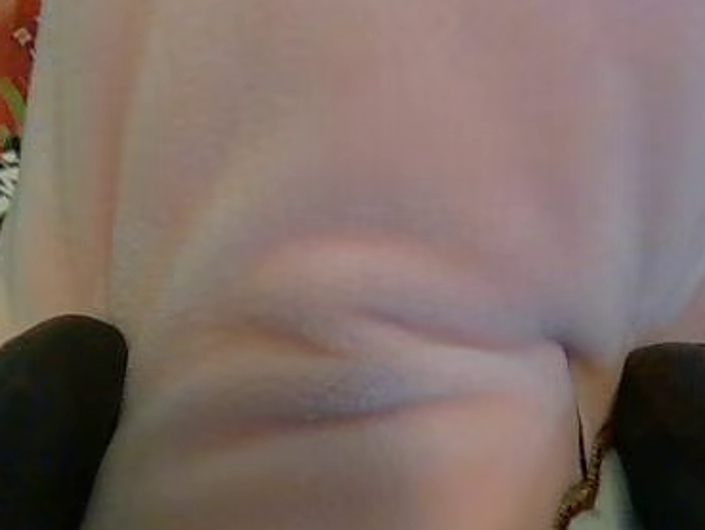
1. how far is it the surface at (654, 521) to the surface at (654, 303)
Reply in plain English.
The straight-line distance between the surface at (654, 521) and the surface at (654, 303) is 1 inch.
2. Who's closer to the camera, the surface at (339, 425) or the surface at (18, 316)? Reply in plain English.
In this photo, of the surface at (339, 425) and the surface at (18, 316), the one closer to the camera is the surface at (339, 425).
3. Camera-wise, the surface at (60, 134) or the pink fabric at pixel (337, 330), which is closer? Reply in plain English.
Out of the surface at (60, 134) and the pink fabric at pixel (337, 330), closest to the camera is the pink fabric at pixel (337, 330).
4. What's the distance from my viewpoint to the surface at (654, 521)? Reply in plain English.
The surface at (654, 521) has a depth from the camera of 3 inches.
5. dist the surface at (339, 425) to the surface at (60, 134)? Reply in plain English.
Measured point to point, the surface at (339, 425) and the surface at (60, 134) are 2 inches apart.
